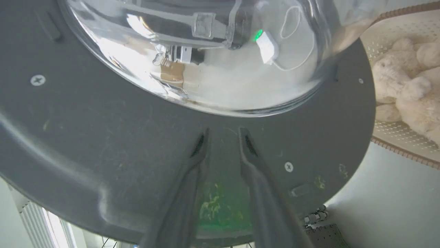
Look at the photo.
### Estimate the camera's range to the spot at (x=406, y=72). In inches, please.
Estimated at 11.6 inches.

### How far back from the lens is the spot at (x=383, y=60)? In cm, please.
Maybe 32.9 centimeters.

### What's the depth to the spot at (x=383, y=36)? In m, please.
Depth: 0.351 meters.

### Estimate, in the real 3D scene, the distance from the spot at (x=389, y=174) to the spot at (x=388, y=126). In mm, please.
About 149 millimeters apart.

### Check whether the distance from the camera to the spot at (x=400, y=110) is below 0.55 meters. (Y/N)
Y

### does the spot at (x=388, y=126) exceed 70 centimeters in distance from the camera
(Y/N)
N

